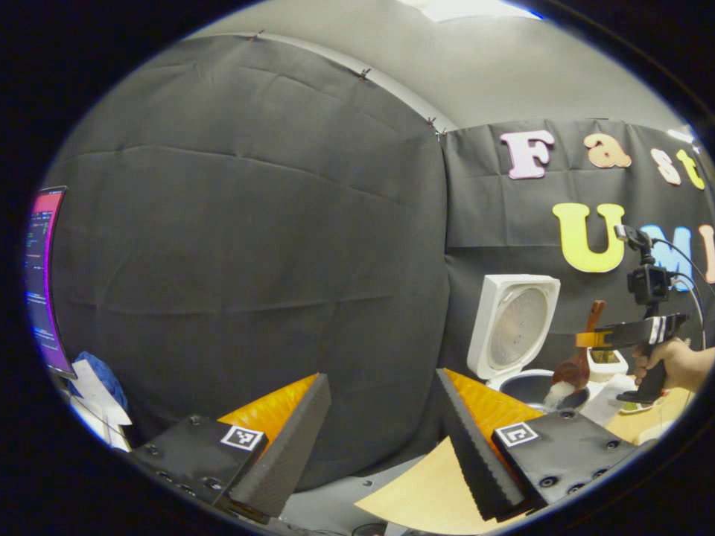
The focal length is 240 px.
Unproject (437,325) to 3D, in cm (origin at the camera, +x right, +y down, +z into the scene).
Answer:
(37.7, 31.3, 105.5)

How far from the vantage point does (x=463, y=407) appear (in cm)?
9.0

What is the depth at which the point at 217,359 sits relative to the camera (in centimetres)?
47.4

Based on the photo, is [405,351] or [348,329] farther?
[405,351]

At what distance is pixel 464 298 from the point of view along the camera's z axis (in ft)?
3.237

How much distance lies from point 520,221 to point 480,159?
0.460 m

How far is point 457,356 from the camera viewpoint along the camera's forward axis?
0.949 m

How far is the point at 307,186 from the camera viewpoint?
64.3cm

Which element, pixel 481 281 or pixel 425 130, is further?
pixel 425 130

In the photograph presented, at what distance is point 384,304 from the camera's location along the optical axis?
2.798ft

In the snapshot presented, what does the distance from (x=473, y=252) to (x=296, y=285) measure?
79.7 cm

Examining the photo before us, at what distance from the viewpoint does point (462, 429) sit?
75 millimetres

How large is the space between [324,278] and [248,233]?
0.264m

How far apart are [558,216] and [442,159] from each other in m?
0.751

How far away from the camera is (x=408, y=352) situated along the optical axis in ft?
3.031

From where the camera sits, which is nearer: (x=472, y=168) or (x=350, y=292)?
(x=350, y=292)

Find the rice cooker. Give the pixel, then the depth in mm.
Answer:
(532, 387), 421 mm

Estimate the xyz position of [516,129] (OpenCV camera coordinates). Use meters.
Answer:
(0.827, -0.862, 0.851)
